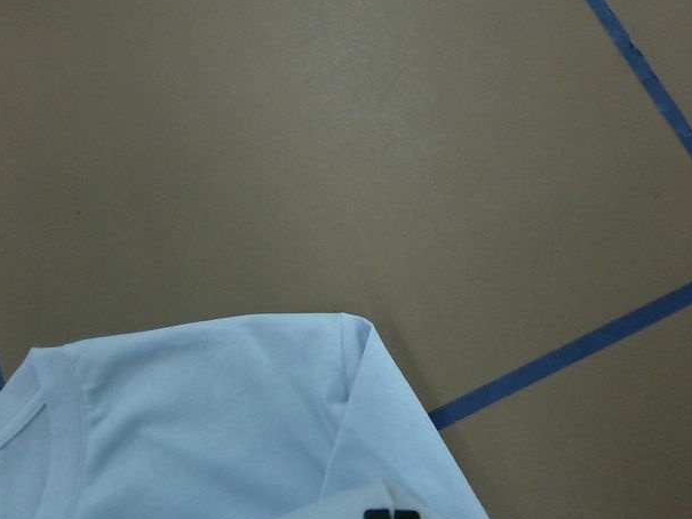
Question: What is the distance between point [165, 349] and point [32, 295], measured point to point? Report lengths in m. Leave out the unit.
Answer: 0.084

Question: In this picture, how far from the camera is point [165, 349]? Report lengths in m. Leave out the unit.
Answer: 0.283

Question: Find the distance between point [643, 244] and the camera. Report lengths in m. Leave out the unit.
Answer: 0.278

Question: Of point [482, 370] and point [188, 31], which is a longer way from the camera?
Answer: point [188, 31]

